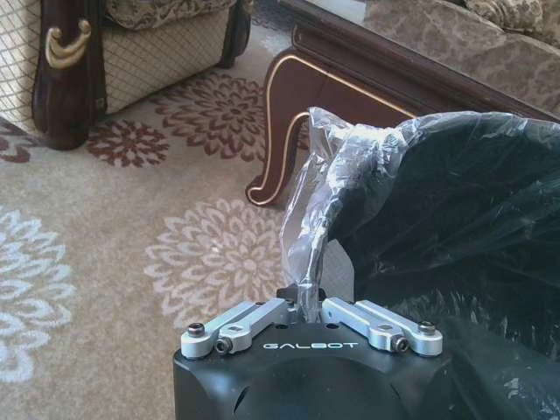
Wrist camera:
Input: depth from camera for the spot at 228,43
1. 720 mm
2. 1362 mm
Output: 2
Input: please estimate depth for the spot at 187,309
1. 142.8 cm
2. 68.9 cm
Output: 2
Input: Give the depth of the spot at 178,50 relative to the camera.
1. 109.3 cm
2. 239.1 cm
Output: 1
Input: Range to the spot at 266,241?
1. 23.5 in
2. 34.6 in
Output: 2
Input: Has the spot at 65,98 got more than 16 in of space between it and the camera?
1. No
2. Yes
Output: 2
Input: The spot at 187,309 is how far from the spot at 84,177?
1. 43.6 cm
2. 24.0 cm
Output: 1
